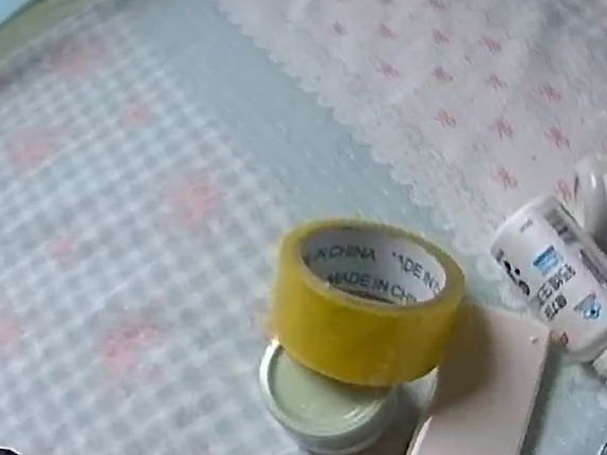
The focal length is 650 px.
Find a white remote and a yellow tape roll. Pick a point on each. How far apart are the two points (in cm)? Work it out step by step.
White remote: at (463, 453), depth ≈ 31.7 cm
Yellow tape roll: at (341, 319), depth ≈ 29.9 cm
Difference in the image plane ≈ 9.5 cm
Depth difference = 31.7 − 29.9 = 1.8 cm
Straight-line distance = √(difference in the image plane² + depth difference²) = √(9.5² + 1.8²) = 9.7 cm
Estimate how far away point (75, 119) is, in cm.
49.2
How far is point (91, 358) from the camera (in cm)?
39.5
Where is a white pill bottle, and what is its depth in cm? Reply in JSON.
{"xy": [592, 314], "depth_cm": 31.2}
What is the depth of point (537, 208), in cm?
33.6
